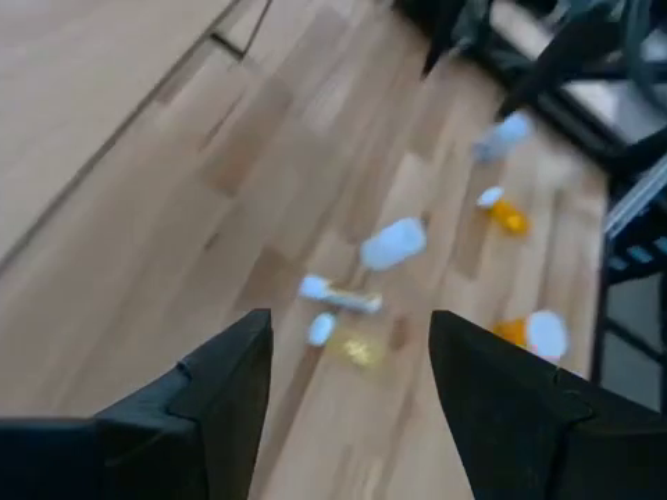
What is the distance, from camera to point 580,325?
0.553m

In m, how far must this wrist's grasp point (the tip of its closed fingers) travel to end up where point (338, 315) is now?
0.297

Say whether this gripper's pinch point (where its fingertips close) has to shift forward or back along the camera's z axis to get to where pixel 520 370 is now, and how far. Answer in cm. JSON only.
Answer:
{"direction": "back", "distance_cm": 3.5}

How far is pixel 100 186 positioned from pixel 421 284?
30.6 cm

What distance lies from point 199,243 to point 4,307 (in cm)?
14.0

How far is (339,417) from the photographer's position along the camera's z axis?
0.376 meters

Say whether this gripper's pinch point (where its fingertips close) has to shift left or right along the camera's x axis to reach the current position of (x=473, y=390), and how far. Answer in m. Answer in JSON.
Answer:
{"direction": "right", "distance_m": 0.019}

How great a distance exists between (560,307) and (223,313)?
16.07 inches

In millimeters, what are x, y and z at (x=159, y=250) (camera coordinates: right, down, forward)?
(-137, 1, 349)

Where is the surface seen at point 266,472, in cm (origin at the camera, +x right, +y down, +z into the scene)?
(-5.1, 16.9, 33.6)

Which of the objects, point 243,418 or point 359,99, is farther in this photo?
point 359,99

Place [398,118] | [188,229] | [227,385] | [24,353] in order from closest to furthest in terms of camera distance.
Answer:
1. [227,385]
2. [24,353]
3. [188,229]
4. [398,118]

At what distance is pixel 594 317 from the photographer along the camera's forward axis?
57.0 centimetres

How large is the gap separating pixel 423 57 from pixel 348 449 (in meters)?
0.467

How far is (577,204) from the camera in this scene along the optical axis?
628mm

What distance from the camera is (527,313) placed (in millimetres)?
518

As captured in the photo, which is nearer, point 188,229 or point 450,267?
point 188,229

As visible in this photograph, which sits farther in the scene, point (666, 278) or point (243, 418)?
point (666, 278)

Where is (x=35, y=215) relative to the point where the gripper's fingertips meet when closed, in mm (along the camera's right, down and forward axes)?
(-132, -34, 74)

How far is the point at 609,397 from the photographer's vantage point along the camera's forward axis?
0.215 feet

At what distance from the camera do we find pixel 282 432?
0.351 metres

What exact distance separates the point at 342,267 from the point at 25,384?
0.856 feet

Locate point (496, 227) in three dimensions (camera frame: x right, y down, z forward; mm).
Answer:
(192, -27, 537)

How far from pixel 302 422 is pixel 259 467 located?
47mm

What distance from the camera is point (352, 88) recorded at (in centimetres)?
50.0

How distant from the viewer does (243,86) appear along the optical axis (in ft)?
1.420

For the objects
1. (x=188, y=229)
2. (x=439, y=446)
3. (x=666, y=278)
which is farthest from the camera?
(x=666, y=278)
